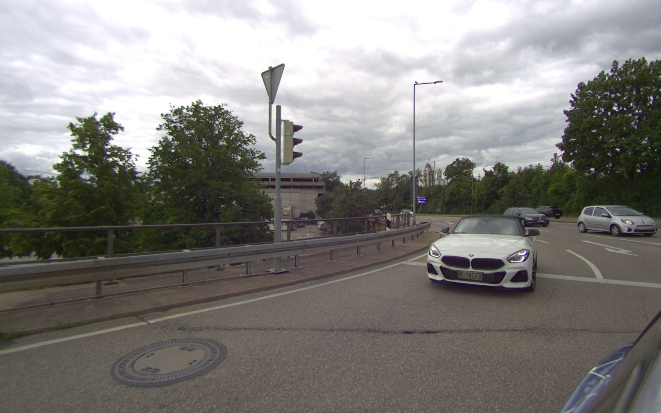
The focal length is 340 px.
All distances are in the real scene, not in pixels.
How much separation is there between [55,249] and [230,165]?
37.9 feet

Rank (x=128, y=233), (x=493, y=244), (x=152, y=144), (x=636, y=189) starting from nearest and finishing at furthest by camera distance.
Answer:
(x=493, y=244) < (x=152, y=144) < (x=128, y=233) < (x=636, y=189)

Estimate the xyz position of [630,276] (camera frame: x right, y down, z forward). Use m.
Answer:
(6.29, 1.46, 7.06)

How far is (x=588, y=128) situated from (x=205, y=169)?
124 ft

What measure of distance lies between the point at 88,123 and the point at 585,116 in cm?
4983

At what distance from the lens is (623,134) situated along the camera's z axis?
32842 mm

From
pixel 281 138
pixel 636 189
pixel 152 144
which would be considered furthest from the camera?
pixel 636 189

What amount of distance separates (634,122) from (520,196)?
2491 cm

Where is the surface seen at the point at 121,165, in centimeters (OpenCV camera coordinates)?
(-1340, -238, 2239)

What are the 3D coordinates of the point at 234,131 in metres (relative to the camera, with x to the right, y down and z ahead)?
(-6.57, -4.89, 24.49)

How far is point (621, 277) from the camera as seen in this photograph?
6.99 m

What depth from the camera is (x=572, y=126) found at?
36359mm

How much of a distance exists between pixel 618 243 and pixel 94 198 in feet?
88.1

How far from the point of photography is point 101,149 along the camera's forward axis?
21.8 meters

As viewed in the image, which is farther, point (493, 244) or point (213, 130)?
point (213, 130)

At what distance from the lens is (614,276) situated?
707cm

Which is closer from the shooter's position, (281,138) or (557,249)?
(281,138)

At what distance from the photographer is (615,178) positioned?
37080 millimetres

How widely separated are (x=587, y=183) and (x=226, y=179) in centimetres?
4234

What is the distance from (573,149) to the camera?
122ft

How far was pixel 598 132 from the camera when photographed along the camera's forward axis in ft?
114

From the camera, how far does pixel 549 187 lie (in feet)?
162

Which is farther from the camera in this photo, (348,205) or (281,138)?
(348,205)
